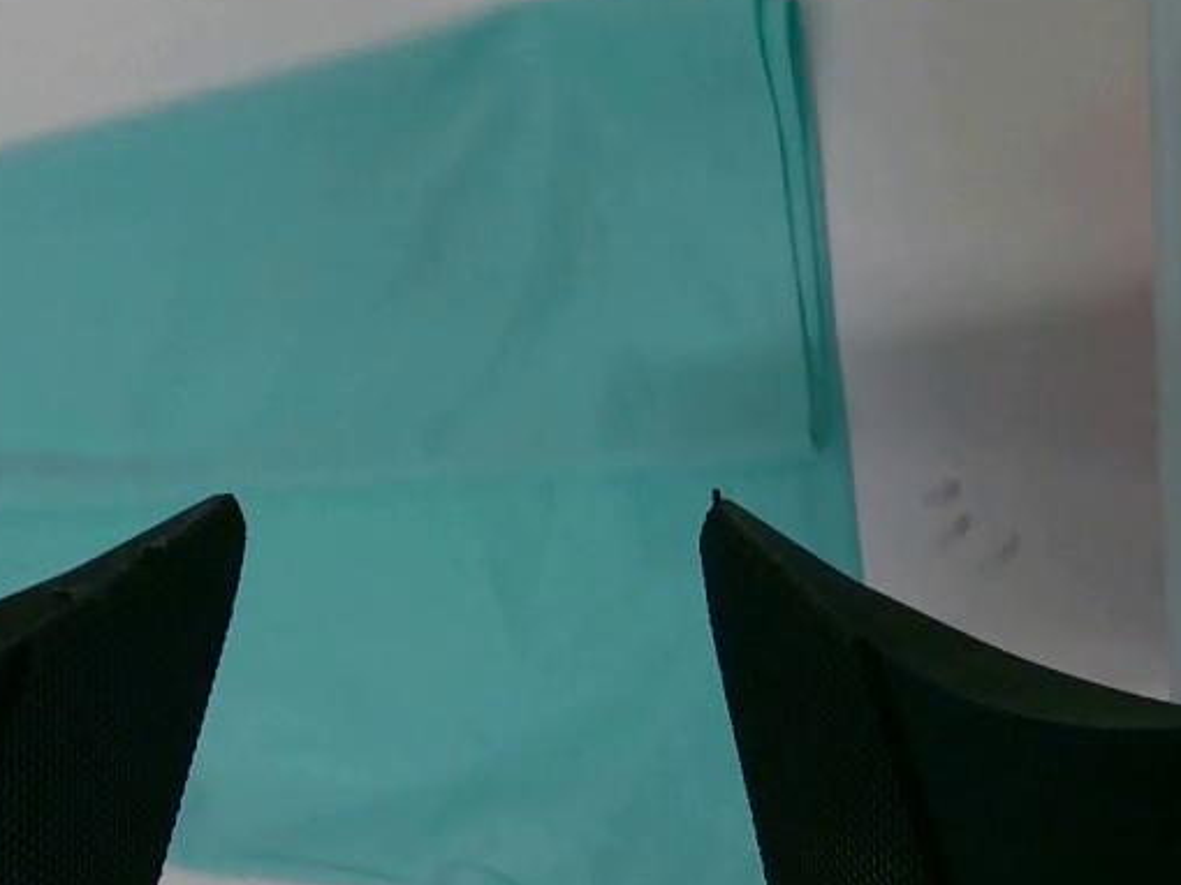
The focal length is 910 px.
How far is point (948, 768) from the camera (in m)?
0.07
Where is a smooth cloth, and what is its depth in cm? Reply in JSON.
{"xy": [461, 295], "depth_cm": 31.0}
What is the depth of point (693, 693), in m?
0.29
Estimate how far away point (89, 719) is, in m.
0.10
